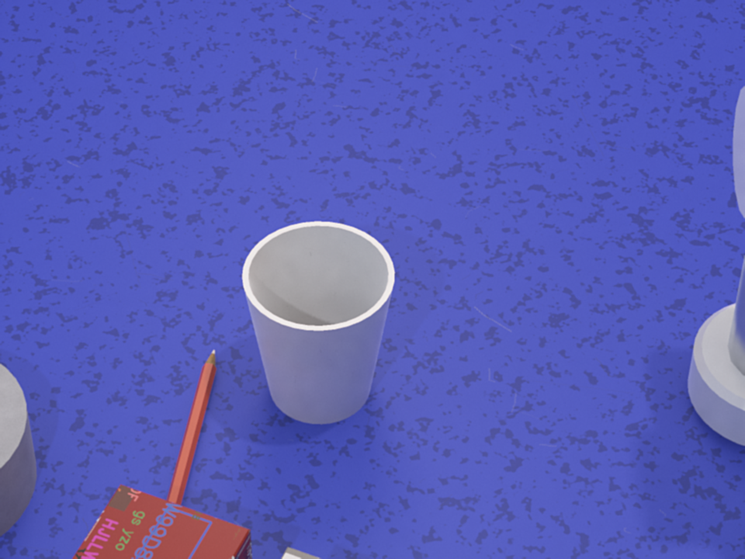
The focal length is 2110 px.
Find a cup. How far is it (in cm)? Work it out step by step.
Location: (319, 294)
Endpoints: (305, 222), (352, 414)
Size in pixels = √((352 - 305)² + (414 - 222)²) = 198 px
Actual size ≈ 10.7 cm
Depth = focal length × actual size / size in pixels = 2110 × 10.7 / 198 = 114.0 cm
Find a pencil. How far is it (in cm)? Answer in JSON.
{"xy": [192, 431], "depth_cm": 112.6}
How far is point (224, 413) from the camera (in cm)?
114.5
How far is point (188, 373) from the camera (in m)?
1.165
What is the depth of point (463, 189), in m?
1.270
